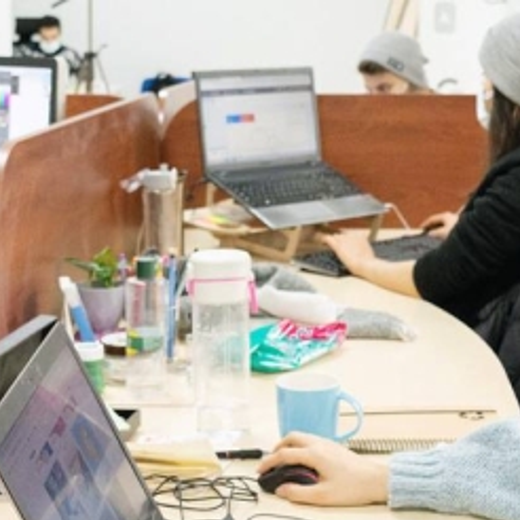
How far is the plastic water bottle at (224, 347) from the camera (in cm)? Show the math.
Edges: (219, 248), (219, 447)
Physical span parallel to the image plane ≈ 29.8 cm
Span in the image = 447 − 248 = 199 px
Focal length ≈ 1310 px
Depth = focal length × physical span ÷ span in the image = 1310 × 29.8 ÷ 199 = 196.2 cm
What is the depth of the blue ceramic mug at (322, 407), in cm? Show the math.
Edges: (276, 411), (363, 411)
Physical span parallel to the image plane ≈ 11.3 cm
Span in the image = 363 − 276 = 87 px
Depth = focal length × physical span ÷ span in the image = 1310 × 11.3 ÷ 87 = 170.1 cm
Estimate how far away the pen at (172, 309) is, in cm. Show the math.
Edges: (173, 256), (169, 362)
Physical span parallel to the image plane ≈ 17.6 cm
Span in the image = √((173 − 169)² + (362 − 256)²) = 106 px
Depth = focal length × physical span ÷ span in the image = 1310 × 17.6 ÷ 106 = 217.5 cm
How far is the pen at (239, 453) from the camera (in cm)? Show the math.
Edges: (215, 455), (264, 452)
Physical span parallel to the image plane ≈ 6.4 cm
Span in the image = √((264 − 215)² + (455 − 452)²) = 49 px
Depth = focal length × physical span ÷ span in the image = 1310 × 6.4 ÷ 49 = 171.1 cm
